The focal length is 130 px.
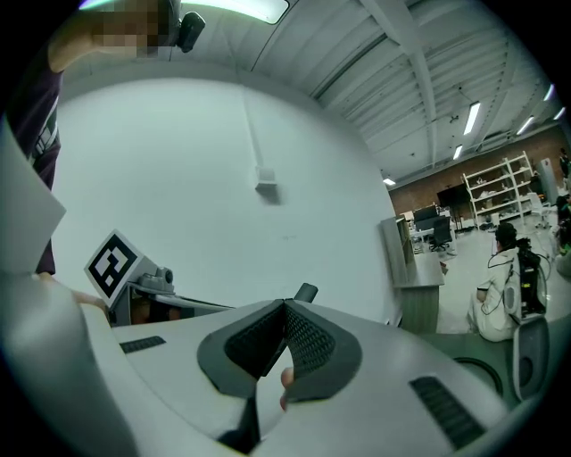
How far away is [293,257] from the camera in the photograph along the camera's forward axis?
1.798 ft

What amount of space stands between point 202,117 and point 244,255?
0.646 meters

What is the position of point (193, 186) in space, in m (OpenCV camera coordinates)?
(-0.316, -0.149, 0.395)

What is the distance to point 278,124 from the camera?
693 millimetres

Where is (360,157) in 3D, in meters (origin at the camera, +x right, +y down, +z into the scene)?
(0.853, -0.823, 1.311)

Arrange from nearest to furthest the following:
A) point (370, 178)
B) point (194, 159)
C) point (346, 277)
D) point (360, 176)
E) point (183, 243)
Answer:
point (183, 243)
point (194, 159)
point (346, 277)
point (360, 176)
point (370, 178)

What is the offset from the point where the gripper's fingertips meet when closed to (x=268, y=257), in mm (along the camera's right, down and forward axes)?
(-56, 50, 385)

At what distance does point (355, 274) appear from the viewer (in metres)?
0.763

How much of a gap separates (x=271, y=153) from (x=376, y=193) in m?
1.248

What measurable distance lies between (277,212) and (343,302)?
23.60 inches

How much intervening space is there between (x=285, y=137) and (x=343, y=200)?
53.4cm

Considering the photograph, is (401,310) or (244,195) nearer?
(244,195)

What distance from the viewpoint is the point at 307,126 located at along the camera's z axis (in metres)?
0.858

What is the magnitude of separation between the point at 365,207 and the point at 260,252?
976 mm

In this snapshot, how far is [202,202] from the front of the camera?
405 mm

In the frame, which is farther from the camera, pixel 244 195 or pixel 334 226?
pixel 334 226

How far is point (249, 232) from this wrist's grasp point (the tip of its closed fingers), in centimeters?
38.8

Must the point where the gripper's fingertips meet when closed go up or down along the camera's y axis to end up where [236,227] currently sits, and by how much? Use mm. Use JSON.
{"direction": "up", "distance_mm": 62}

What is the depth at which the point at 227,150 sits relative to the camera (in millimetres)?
489

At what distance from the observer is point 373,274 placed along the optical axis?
89.5cm

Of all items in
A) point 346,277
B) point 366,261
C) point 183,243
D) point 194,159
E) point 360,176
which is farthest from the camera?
point 360,176

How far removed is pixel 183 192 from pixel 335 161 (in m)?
0.991

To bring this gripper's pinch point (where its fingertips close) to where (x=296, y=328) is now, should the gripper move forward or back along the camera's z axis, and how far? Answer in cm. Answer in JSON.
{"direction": "back", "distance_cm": 2.2}

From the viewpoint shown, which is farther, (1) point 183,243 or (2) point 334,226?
(2) point 334,226

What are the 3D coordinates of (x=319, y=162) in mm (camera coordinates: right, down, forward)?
(221, -436, 812)

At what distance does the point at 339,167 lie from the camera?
94.3 centimetres

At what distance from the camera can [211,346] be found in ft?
0.148
